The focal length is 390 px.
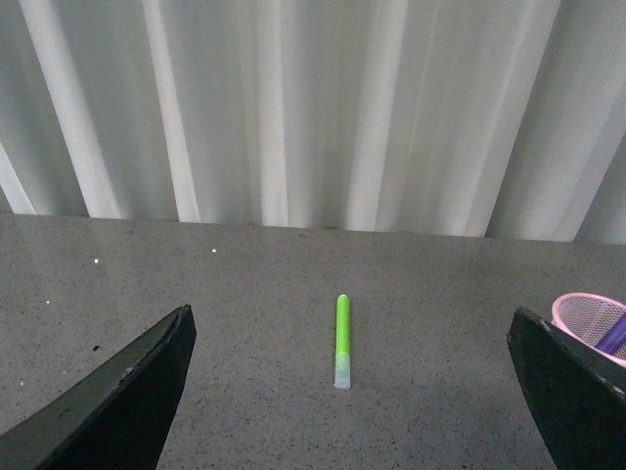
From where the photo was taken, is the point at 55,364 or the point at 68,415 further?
the point at 55,364

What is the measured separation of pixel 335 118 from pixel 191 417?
0.459 m

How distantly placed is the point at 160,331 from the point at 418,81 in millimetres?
563

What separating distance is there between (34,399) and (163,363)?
0.395 m

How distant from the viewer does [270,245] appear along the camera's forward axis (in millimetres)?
626

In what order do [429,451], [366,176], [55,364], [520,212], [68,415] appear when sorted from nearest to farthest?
[68,415]
[429,451]
[55,364]
[366,176]
[520,212]

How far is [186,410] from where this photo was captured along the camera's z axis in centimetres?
36.9

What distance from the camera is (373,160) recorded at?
0.598 m

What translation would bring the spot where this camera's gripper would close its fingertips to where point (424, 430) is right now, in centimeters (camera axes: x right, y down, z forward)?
(9.5, 15.5, 25.9)

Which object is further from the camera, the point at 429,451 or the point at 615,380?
the point at 429,451

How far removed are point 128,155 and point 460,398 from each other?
606 mm

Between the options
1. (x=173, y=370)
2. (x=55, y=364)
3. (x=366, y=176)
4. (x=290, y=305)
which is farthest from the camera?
(x=366, y=176)

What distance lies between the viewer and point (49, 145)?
2.124 feet

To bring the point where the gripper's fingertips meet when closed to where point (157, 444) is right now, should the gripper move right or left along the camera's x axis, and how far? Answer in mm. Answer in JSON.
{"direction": "left", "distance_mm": 42}

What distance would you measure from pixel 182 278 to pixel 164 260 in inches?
2.15

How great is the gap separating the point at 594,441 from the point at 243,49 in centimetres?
59.3

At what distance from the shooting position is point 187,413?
14.40 inches

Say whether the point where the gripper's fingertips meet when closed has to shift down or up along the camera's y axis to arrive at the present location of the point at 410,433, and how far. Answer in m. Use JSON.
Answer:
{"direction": "down", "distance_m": 0.156}

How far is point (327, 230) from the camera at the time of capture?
674 millimetres

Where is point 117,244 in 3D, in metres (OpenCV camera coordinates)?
(-0.306, 0.006, 0.611)

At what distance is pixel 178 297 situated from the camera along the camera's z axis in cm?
50.9

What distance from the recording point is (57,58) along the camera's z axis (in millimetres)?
524

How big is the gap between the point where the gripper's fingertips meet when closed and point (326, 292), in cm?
43.1

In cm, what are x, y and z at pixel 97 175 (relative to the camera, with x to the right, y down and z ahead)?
(-35.3, -10.6, 63.6)

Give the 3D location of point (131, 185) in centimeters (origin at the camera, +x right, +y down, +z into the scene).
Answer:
(-31.5, -9.6, 67.7)

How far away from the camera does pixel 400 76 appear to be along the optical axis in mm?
530

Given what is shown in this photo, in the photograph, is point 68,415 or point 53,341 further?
point 53,341
